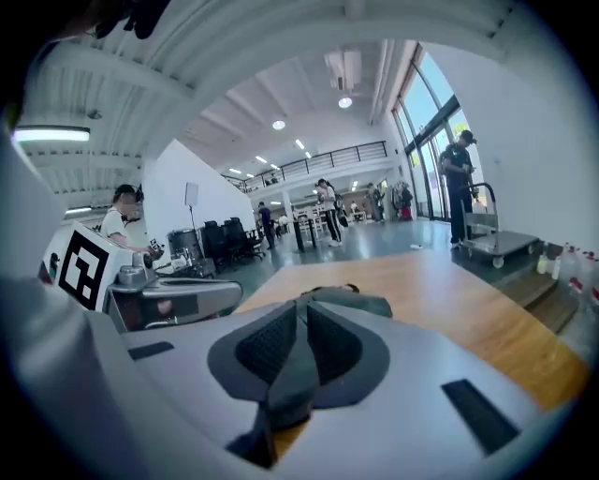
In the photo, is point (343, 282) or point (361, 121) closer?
point (343, 282)

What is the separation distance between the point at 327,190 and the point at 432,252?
257.9 cm

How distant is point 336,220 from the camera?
9.883 feet

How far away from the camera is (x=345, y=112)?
513.3 cm

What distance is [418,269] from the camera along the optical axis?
21.90 inches

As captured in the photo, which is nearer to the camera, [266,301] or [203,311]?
[203,311]

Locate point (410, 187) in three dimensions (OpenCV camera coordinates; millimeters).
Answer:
(4048, -1744, 4418)

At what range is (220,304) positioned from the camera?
0.128 metres

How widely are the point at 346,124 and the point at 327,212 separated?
5313 millimetres

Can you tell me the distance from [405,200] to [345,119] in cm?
445.1

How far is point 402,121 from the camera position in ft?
11.871

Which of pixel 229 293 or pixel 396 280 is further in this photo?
pixel 396 280

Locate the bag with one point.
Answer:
(354, 301)

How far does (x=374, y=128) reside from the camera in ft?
16.819

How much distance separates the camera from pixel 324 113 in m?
5.312

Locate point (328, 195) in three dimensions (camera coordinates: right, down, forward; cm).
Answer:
(55.5, -84.7, 298.2)

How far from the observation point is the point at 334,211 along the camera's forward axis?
3009 mm

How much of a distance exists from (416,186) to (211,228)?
6.583 metres
